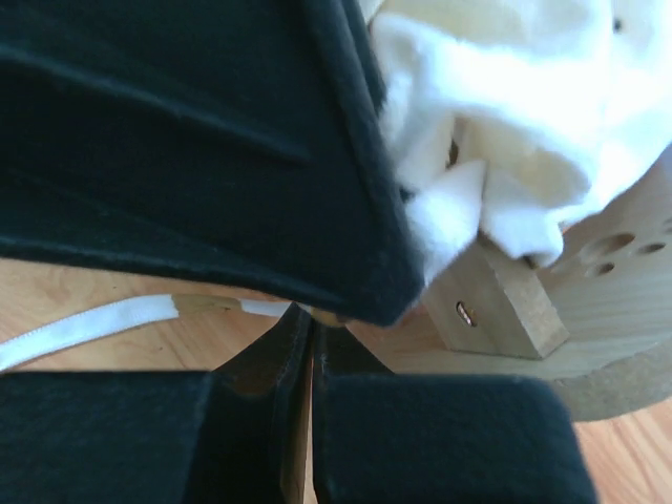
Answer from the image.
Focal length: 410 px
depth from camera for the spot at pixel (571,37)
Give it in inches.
Along the camera's viewing axis, the spot at pixel (571,37) is 3.3 in out.
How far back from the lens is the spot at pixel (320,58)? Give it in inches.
Looking through the camera, the spot at pixel (320,58) is about 1.8 in away.
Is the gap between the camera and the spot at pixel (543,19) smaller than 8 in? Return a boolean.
True
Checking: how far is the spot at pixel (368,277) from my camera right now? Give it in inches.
Looking through the camera, the spot at pixel (368,277) is about 2.5 in away.
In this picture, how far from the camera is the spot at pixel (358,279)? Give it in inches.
Measured from the camera, the spot at pixel (358,279) is 2.5 in away.
